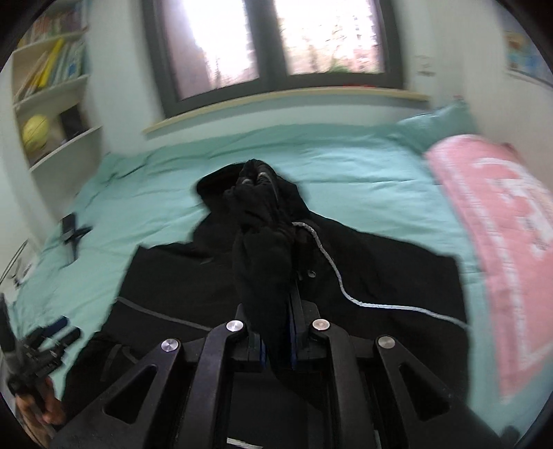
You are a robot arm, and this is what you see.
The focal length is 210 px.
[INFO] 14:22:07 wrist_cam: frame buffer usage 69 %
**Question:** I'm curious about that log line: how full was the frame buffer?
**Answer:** The frame buffer usage was 69 %.

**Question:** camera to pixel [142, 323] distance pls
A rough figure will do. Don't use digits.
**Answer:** thirty centimetres

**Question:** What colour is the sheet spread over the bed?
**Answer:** The sheet is a pale mint green.

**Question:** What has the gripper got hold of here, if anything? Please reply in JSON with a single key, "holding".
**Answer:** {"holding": "black garment with light piping"}

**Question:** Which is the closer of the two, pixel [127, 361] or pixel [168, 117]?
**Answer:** pixel [127, 361]

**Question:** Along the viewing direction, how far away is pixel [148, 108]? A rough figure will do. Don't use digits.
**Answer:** seventy-six centimetres

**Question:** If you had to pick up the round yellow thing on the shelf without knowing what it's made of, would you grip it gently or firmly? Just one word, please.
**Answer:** Gently

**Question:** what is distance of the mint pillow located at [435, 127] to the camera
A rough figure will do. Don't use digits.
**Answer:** fifty centimetres

